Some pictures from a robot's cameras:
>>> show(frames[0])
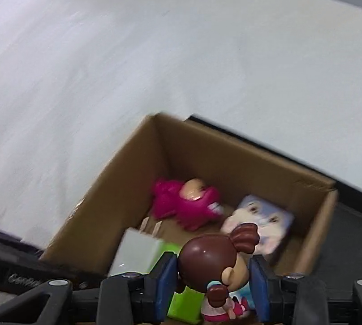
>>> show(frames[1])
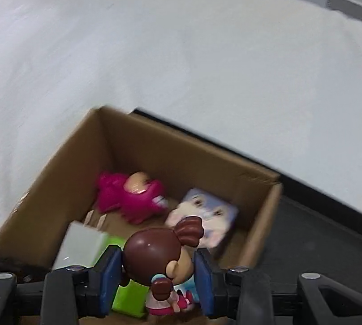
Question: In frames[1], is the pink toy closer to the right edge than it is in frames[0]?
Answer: no

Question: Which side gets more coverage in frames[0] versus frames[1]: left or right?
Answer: left

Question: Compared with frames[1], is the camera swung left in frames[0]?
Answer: yes

